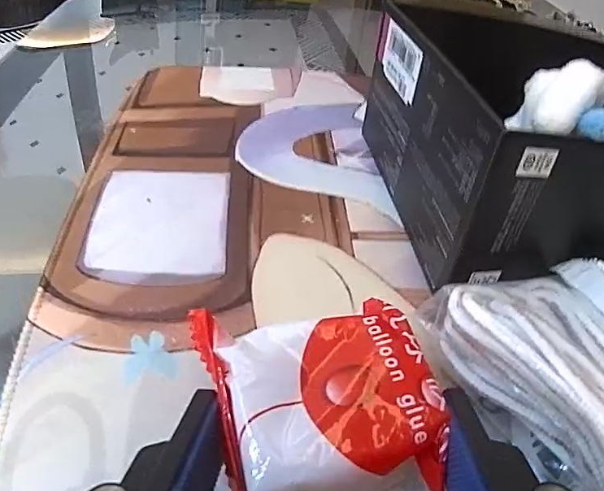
range to point (16, 436) ... 12.4 centimetres.
depth at point (220, 387) ... 11.1 centimetres.
point (72, 120) or point (77, 361) nearer camera ... Point (77, 361).
point (220, 387)–point (225, 480) distance ... 3.2 centimetres.
